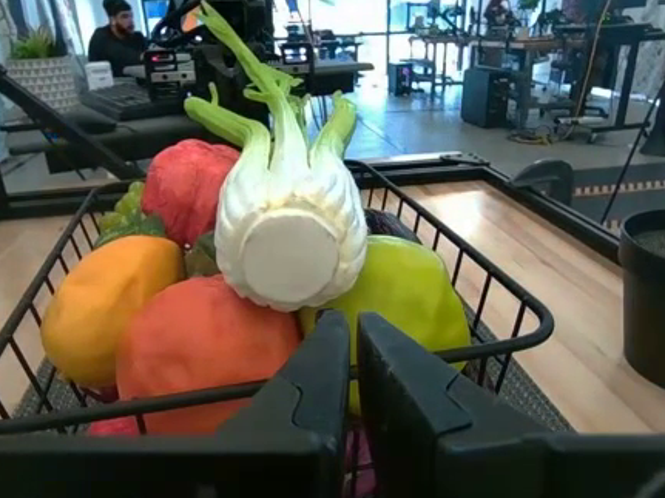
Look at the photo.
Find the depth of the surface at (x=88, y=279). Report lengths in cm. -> 21 centimetres
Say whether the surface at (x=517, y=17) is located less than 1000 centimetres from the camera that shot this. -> yes
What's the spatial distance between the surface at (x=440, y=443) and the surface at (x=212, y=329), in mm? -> 126 millimetres
